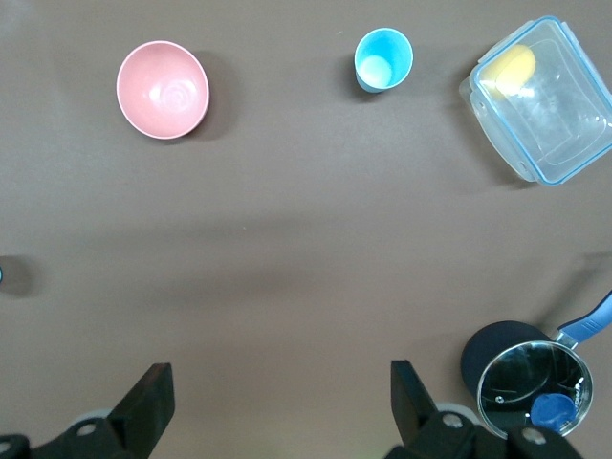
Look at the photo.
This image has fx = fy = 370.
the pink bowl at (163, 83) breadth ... 5.2 inches
